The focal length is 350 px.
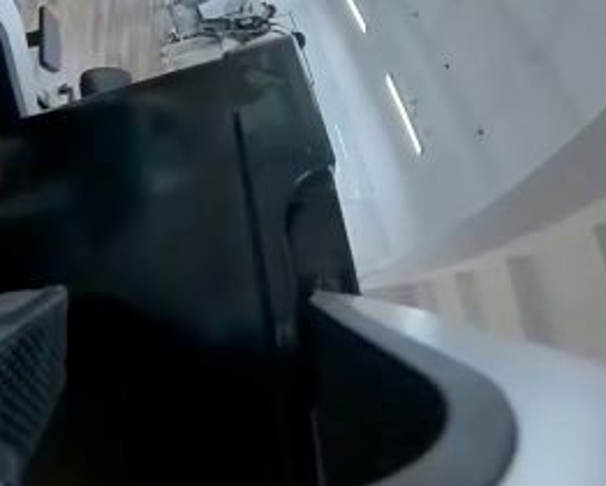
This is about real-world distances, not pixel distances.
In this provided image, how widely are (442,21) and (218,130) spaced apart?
205.79 inches

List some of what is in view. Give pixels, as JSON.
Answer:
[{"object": "seemingly shut fridge door", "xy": [158, 459]}]

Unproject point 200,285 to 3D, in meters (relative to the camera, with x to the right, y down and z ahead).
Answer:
(-0.031, 0.014, 0.110)

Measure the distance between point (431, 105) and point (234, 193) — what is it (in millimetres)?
5896

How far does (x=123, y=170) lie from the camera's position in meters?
0.108

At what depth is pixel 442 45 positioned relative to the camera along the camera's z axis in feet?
14.377

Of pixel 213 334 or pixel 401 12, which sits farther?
pixel 401 12

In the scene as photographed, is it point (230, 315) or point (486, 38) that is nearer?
point (230, 315)

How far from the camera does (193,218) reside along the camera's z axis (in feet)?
0.359

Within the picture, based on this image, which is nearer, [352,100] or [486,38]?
[486,38]

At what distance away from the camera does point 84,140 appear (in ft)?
0.351

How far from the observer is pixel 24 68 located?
12.9 centimetres

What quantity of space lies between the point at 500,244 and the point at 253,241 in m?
2.052

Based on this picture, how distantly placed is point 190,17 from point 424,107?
12.676 ft

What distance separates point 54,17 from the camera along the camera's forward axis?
711mm

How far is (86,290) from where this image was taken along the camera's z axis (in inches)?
4.18

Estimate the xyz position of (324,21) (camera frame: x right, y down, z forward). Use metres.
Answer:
(0.584, -3.680, 5.360)

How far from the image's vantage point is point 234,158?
0.110 m
